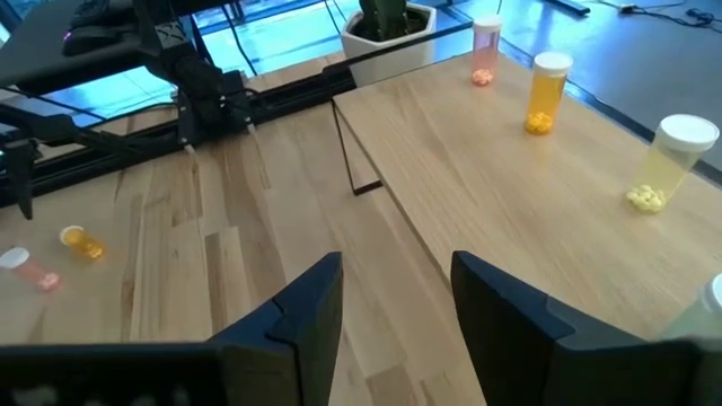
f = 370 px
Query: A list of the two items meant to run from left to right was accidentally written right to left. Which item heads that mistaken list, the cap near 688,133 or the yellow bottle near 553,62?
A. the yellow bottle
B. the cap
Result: B
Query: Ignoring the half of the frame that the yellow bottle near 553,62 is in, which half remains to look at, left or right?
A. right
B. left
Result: B
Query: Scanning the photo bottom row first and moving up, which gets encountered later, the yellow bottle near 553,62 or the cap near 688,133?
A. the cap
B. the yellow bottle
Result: B
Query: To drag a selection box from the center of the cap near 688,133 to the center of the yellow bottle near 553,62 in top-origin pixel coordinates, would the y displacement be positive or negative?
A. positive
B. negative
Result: B
